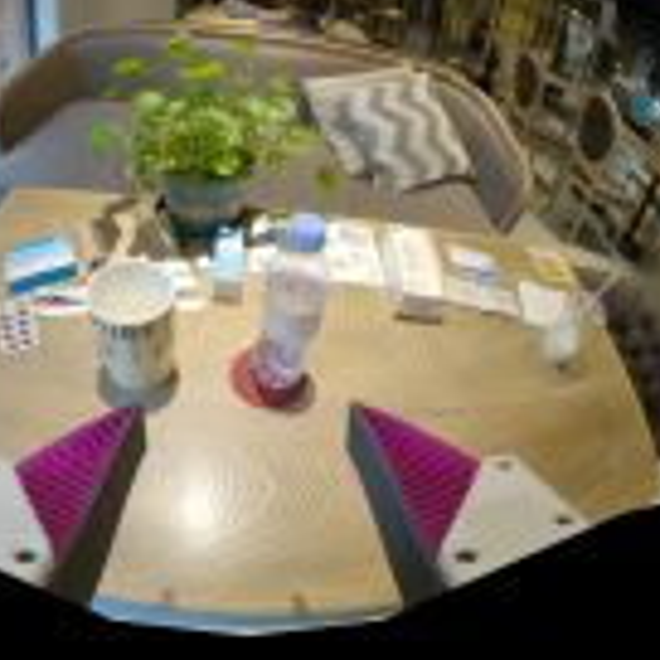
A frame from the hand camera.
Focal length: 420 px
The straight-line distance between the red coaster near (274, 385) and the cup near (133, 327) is 18.5 centimetres.
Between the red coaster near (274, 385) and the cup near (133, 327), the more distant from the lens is the red coaster.
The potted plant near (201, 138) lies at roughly 50.2 centimetres from the camera.
